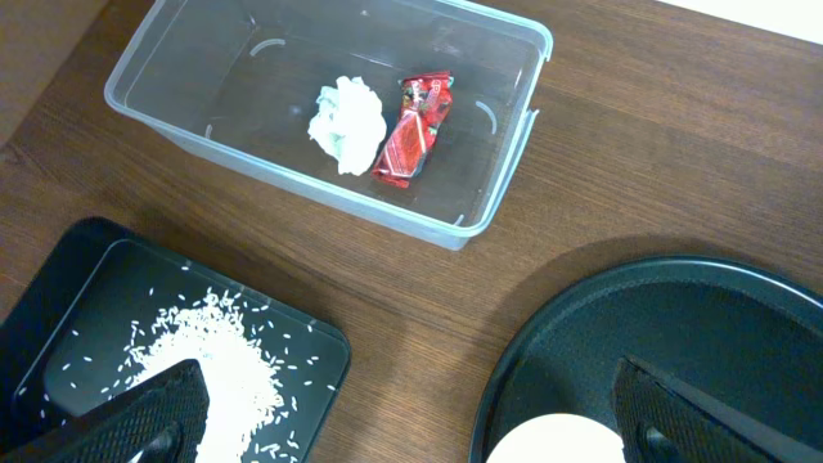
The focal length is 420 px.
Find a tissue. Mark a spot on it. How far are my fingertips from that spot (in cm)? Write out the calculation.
Where the fingertips would meet: pixel (407, 380), depth ≈ 9.5 cm
Tissue: pixel (347, 126), depth ≈ 37.4 cm
Ahead = object depth − fingertip depth = 37.4 − 9.5 = 27.9 cm
Right of the fingertips ≈ -5.6 cm
Down from the fingertips ≈ -12.9 cm
Straight-line distance = √(ahead² + right² + down²) = √(27.9² + (-5.6)² + (-12.9)²) = 31.2 cm
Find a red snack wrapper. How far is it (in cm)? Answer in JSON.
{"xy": [427, 88], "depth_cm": 39.7}
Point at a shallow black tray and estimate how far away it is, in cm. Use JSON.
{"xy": [710, 317], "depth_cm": 35.2}
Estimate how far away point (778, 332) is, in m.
0.346
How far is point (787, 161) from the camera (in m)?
0.395
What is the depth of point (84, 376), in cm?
35.3
